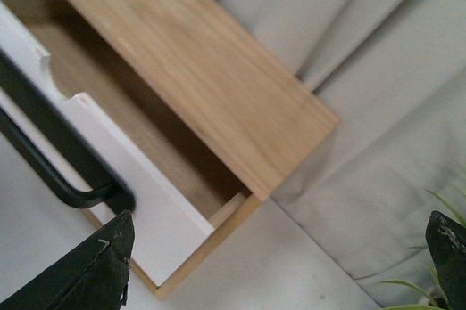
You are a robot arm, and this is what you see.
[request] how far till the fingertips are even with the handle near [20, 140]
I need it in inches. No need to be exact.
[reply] ~5 inches
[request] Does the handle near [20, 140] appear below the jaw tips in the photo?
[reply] no
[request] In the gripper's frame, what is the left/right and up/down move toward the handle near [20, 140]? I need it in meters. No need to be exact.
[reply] 0.16 meters left, 0.05 meters down
